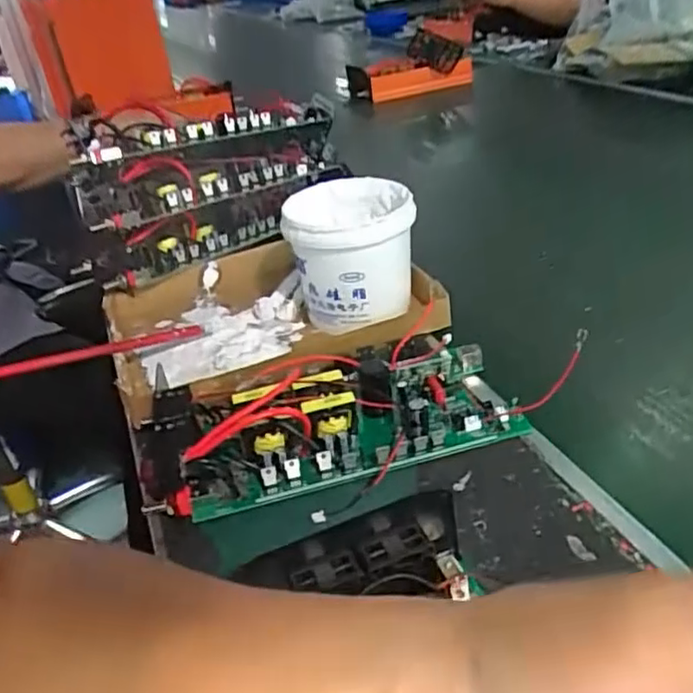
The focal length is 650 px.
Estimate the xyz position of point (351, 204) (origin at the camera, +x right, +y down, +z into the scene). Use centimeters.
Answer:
(0.5, -14.4, 66.0)

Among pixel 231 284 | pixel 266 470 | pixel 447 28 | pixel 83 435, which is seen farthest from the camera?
pixel 447 28

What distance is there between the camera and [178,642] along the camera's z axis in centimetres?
24.4

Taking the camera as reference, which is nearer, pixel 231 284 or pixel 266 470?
pixel 266 470

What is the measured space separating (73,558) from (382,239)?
15.04 inches

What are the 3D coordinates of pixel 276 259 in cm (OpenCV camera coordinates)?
(-7.9, -9.9, 74.5)

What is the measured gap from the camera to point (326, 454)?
18.57 inches

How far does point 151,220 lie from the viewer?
70.0cm

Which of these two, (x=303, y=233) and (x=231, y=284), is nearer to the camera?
(x=303, y=233)

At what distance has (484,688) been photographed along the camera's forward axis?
0.171 meters

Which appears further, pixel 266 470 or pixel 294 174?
pixel 294 174

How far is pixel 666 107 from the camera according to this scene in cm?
117.7

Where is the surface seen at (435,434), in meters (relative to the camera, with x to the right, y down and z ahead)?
(0.067, 0.066, 0.489)

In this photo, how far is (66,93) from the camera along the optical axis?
1406mm

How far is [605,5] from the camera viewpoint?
157.2cm

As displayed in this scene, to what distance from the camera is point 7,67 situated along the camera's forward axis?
155.8 cm

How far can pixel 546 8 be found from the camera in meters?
2.110

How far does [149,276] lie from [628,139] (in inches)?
39.91

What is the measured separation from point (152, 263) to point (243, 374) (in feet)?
0.852

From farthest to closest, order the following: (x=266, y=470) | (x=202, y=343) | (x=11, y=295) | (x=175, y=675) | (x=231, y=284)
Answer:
(x=11, y=295)
(x=231, y=284)
(x=202, y=343)
(x=266, y=470)
(x=175, y=675)

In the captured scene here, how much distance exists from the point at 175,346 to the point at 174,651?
43.5 cm

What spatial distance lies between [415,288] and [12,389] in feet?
2.565

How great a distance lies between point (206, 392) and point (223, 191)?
10.91 inches
